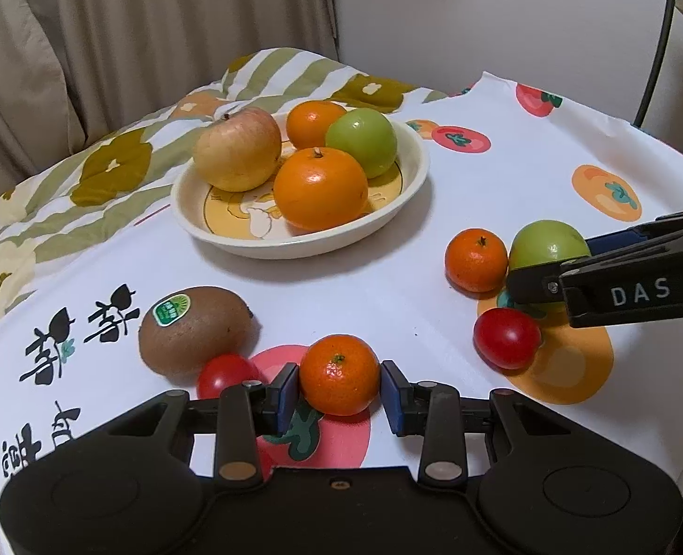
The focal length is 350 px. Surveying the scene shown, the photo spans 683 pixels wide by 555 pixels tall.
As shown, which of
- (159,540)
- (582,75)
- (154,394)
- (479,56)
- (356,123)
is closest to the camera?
(159,540)

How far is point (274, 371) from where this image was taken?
177mm

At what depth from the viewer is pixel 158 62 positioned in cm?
93.4

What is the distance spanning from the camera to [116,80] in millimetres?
870

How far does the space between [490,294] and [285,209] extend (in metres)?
0.14

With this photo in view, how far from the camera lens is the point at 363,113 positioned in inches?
9.57

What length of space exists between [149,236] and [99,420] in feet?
0.53

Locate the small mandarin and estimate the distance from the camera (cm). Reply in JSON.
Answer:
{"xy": [340, 374], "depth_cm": 13.4}

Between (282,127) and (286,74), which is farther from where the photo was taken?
(286,74)

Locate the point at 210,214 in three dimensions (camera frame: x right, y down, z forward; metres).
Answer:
(-0.103, -0.051, 0.261)

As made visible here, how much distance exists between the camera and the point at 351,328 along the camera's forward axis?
0.19m

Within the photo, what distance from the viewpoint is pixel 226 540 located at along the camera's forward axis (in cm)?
4.2

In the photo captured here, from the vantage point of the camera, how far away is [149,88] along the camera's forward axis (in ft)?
3.20

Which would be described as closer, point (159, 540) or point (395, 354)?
point (159, 540)

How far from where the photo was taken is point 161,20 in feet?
2.74

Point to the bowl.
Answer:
(407, 191)

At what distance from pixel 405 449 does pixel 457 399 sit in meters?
0.07

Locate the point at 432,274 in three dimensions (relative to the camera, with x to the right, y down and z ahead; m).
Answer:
(0.056, -0.002, 0.211)

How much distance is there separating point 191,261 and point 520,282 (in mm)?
214
